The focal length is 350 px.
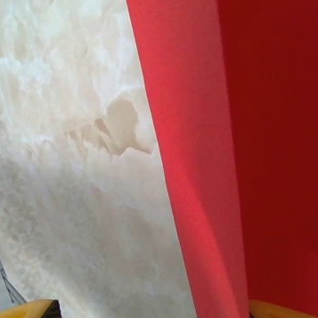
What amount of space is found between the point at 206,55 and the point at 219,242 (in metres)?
0.072

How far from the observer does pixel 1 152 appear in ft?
1.200

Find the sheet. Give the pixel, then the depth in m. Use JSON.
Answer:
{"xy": [305, 144], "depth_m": 0.102}

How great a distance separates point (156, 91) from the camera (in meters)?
0.144

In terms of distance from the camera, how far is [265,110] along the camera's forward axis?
0.109 meters

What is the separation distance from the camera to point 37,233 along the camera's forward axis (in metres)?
0.358

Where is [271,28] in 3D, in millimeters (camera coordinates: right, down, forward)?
(31, -36, 100)

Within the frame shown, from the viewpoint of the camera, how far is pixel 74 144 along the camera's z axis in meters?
0.218

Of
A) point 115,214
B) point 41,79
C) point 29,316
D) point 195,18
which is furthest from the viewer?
point 41,79

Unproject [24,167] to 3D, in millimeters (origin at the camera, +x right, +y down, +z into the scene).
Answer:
(-123, 7, 317)

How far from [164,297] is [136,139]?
0.092 meters

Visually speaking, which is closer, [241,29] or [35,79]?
[241,29]

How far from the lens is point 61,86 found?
20.7 centimetres

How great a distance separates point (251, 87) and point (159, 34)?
0.044 meters

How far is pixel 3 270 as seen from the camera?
675 mm

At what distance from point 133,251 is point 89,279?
0.321ft

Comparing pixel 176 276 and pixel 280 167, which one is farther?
pixel 176 276

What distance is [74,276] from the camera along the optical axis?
310mm
